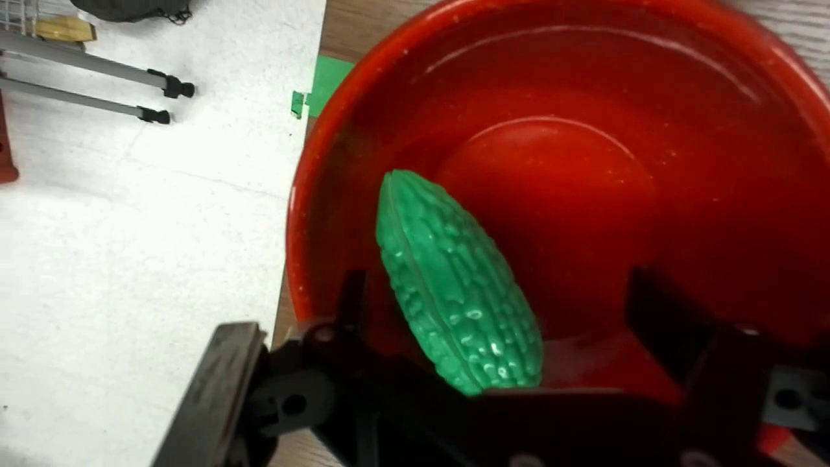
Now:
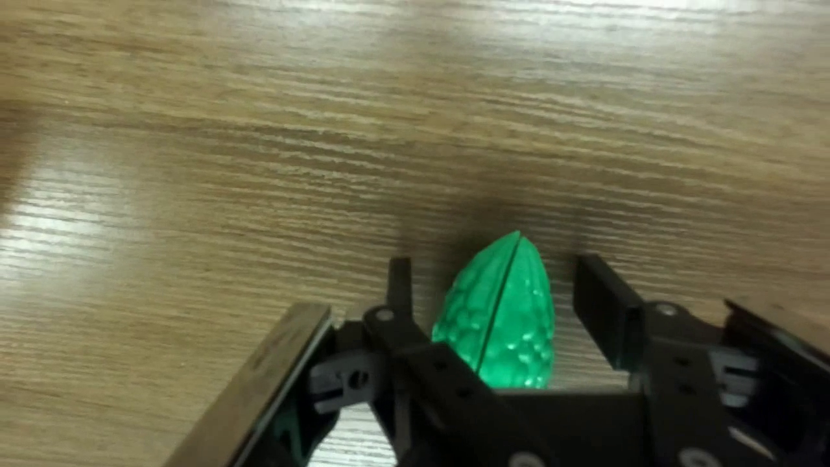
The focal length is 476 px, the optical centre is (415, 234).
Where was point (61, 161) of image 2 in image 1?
out of view
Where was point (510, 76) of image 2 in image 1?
out of view
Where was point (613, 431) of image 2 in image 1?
on the gripper
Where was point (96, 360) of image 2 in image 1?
out of view
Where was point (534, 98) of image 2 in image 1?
out of view
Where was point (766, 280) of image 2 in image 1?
out of view
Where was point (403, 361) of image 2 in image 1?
on the gripper
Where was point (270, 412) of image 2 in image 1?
on the gripper
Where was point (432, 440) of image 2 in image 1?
on the gripper
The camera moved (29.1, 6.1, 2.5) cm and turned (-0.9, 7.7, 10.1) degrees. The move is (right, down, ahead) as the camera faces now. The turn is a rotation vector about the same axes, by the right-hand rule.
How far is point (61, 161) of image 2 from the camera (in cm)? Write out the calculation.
Match in image 1: out of view, so can't triangulate
Depth ≈ 16.8 cm
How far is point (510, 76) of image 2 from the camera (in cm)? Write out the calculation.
Match in image 1: out of view, so can't triangulate
Depth ≈ 15.4 cm
